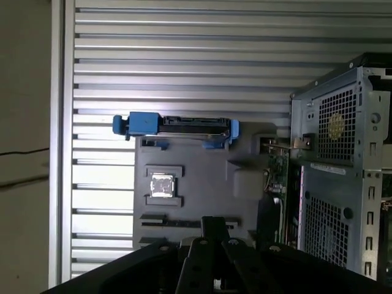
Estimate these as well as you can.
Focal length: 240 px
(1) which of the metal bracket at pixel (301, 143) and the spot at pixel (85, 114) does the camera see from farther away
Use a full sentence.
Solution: Of the metal bracket at pixel (301, 143) and the spot at pixel (85, 114), the more distant from the viewpoint is the spot at pixel (85, 114).
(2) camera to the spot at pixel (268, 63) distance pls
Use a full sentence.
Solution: The spot at pixel (268, 63) is at a depth of 37.4 cm.
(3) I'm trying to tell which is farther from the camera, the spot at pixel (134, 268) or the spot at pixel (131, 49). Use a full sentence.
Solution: Comparing the spot at pixel (134, 268) with the spot at pixel (131, 49), the object at greater depth is the spot at pixel (131, 49).
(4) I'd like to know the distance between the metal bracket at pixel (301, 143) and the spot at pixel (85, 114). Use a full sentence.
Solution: Between the metal bracket at pixel (301, 143) and the spot at pixel (85, 114), the distance is 31.5 cm.
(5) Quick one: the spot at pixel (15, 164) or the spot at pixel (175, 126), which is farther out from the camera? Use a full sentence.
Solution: In terms of distance to the camera, between the spot at pixel (175, 126) and the spot at pixel (15, 164) the larger belongs to the spot at pixel (15, 164).
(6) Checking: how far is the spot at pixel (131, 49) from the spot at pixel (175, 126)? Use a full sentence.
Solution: The real-world distance between the spot at pixel (131, 49) and the spot at pixel (175, 126) is approximately 22.0 cm.
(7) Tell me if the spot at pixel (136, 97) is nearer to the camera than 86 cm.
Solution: yes
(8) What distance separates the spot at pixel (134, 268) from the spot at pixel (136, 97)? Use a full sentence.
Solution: The distance from the spot at pixel (134, 268) to the spot at pixel (136, 97) is 32.1 cm.
